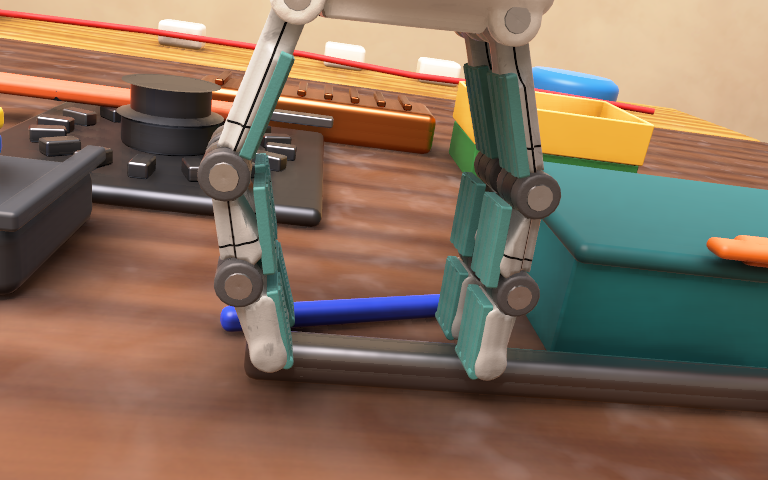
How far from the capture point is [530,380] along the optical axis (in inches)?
9.69

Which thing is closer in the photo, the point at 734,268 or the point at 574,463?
the point at 574,463

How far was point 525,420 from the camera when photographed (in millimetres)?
239

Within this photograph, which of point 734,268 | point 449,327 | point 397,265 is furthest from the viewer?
point 397,265

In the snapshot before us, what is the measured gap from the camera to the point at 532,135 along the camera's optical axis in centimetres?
20.4

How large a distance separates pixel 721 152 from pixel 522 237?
2.621ft

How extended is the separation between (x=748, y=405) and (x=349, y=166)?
1.139 feet

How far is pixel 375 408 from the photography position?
232 millimetres

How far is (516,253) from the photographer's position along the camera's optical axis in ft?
0.700

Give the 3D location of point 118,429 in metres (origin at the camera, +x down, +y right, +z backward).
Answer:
(0.058, -0.081, -0.203)

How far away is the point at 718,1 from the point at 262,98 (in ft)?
6.795

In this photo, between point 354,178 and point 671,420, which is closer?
point 671,420

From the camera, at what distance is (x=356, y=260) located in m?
0.355

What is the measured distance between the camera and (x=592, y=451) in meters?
0.227

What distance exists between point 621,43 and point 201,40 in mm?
1323

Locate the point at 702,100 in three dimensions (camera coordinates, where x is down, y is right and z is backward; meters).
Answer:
(-0.420, 0.958, -1.990)

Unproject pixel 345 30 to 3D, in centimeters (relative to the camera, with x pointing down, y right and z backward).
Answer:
(-58.2, -10.7, -183.7)

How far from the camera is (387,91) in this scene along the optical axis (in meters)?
0.966

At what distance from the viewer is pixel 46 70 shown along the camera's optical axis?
2.400ft

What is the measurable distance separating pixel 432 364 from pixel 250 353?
0.221 feet

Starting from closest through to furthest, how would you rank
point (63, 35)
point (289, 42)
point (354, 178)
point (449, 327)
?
1. point (289, 42)
2. point (449, 327)
3. point (354, 178)
4. point (63, 35)

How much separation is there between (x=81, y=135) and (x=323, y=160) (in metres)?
0.180
